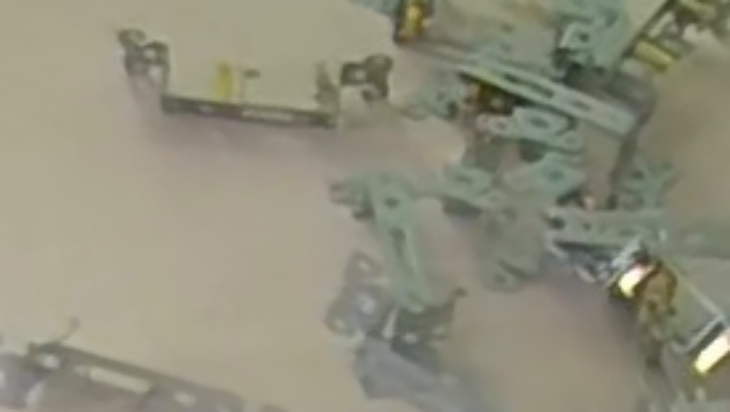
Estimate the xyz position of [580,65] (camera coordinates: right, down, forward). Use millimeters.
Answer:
(84, -55, 649)

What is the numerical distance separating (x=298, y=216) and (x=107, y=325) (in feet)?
0.285

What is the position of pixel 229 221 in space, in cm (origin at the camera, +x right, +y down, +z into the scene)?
(-4.9, 0.6, 57.7)

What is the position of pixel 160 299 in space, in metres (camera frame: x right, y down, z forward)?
(-0.070, 0.032, 0.547)

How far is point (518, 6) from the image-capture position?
694 millimetres

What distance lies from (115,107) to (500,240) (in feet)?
0.521

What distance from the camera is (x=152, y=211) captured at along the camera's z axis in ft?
1.894

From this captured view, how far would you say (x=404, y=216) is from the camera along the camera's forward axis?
22.12 inches

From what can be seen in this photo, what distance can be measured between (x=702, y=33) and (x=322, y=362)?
10.15 inches

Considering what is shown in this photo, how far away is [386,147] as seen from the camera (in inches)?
24.38

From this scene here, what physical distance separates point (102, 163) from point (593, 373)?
0.196 m

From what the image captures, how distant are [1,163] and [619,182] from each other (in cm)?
23.4

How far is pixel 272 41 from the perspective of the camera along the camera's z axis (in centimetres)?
66.1

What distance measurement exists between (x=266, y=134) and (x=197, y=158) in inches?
1.24

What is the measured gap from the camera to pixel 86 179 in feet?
1.920

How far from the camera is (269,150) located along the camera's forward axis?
2.007 feet

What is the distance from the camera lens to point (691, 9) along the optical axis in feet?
2.192

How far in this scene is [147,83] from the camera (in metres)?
0.630
